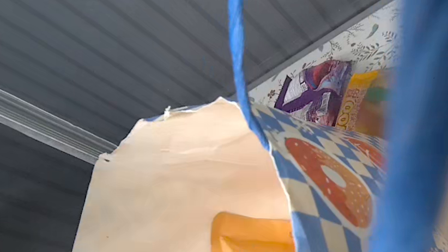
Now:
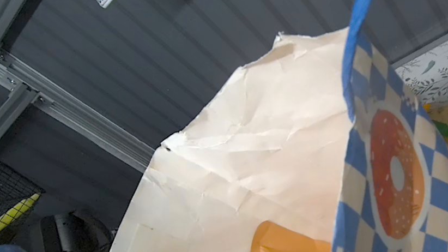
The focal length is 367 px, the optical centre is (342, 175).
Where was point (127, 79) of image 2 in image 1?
[50, 60]
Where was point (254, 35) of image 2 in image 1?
[189, 5]
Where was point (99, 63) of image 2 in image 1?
[14, 44]
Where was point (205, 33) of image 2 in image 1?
[134, 5]
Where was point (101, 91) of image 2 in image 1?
[20, 75]
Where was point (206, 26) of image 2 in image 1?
out of view
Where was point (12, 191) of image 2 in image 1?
out of view
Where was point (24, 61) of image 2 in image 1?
out of view
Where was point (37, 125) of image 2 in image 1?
out of view
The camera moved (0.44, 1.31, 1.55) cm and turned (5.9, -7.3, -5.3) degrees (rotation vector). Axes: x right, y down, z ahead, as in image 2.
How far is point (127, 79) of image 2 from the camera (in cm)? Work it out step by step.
In image 1: (50, 60)
Lens distortion: small, but non-square pixels can throw off triangulation
Estimated depth: about 77.3 cm
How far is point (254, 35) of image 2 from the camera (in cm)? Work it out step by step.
In image 1: (189, 5)
Lens distortion: small, but non-square pixels can throw off triangulation
Estimated depth: about 65.9 cm
